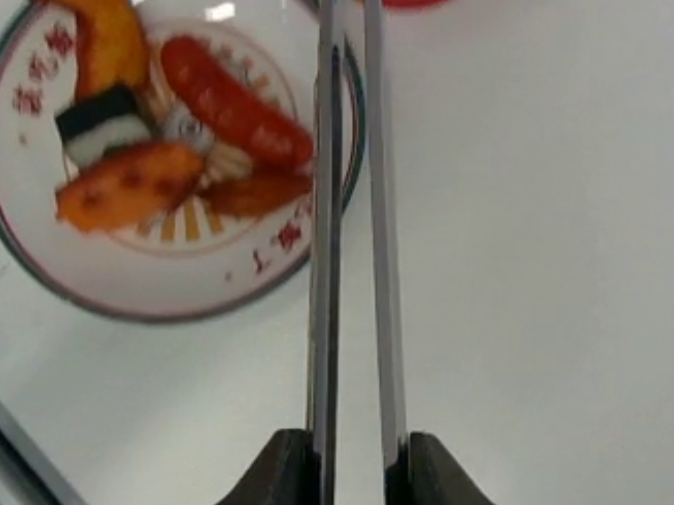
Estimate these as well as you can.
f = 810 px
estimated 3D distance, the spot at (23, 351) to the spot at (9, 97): 5.1 in
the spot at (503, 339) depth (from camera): 15.8 in
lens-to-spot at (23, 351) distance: 16.5 in
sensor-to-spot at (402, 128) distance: 16.8 in
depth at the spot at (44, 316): 16.7 in
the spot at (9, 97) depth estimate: 17.0 in
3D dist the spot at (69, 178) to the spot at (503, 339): 9.4 in
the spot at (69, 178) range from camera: 16.9 in
